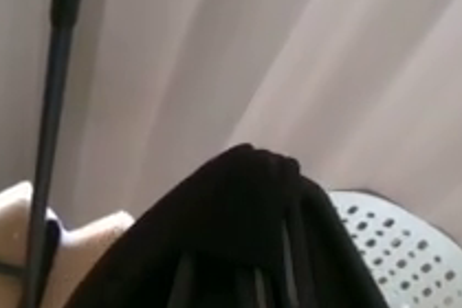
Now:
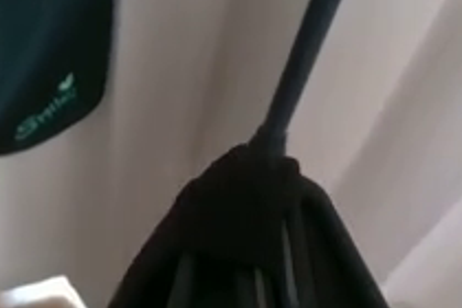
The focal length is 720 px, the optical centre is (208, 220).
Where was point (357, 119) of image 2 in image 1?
out of view
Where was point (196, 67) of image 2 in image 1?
out of view
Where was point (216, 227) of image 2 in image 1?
on the gripper
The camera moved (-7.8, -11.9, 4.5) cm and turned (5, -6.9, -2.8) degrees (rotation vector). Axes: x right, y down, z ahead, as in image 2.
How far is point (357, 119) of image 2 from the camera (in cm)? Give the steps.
Match in image 1: out of view, so can't triangulate
Depth ≈ 89.1 cm
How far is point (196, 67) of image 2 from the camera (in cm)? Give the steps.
Match in image 1: out of view, so can't triangulate
Depth ≈ 86.1 cm
